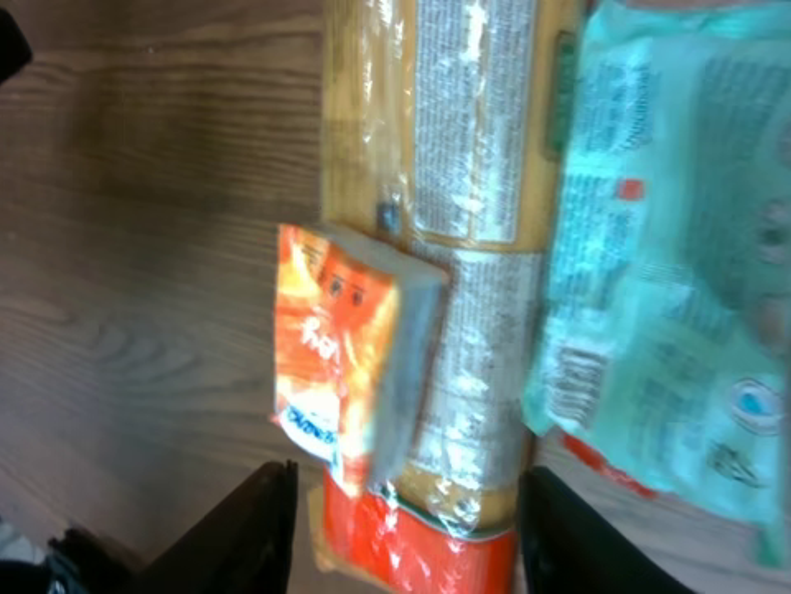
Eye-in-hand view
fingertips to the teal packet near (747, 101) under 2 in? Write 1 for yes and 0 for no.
0
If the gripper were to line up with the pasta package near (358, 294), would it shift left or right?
left
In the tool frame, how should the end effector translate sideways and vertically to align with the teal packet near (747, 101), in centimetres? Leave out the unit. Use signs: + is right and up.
[6.8, 6.2]
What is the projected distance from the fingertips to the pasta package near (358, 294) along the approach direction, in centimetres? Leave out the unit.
6.4
